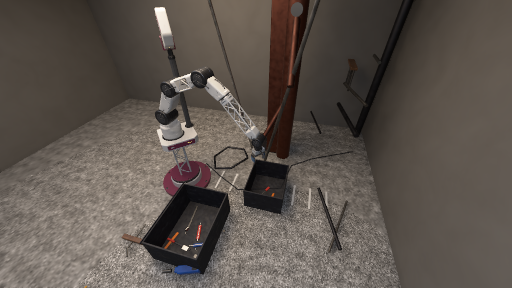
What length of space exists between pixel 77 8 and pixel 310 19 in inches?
149.64

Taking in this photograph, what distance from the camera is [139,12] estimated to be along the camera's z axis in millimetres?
3029

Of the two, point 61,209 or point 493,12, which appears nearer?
point 493,12

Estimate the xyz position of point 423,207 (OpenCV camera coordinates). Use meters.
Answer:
(1.229, 0.466, 1.437)

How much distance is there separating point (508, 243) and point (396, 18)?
2.244 meters

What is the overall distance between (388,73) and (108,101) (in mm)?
4683

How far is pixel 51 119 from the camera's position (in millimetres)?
2947

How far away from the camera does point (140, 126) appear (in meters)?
3.343

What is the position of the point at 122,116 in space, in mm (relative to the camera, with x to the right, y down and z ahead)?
(-2456, -506, 3605)

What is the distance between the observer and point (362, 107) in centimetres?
301.5

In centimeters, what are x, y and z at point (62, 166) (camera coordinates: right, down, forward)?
(-257.0, 29.9, 260.3)

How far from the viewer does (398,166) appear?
187.6cm

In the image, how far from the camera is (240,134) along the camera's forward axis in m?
3.147

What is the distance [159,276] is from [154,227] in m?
0.395

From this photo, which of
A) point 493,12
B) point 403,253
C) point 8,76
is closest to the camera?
point 493,12

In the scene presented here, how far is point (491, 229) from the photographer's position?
3.089ft

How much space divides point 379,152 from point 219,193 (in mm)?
1934

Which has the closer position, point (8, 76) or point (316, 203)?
point (316, 203)

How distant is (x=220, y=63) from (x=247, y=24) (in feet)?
2.414

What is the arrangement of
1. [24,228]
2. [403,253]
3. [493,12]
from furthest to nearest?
[24,228] > [403,253] > [493,12]

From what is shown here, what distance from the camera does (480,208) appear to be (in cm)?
101.2

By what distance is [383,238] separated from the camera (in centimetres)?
184.0

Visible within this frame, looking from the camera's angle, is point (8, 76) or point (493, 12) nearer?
point (493, 12)
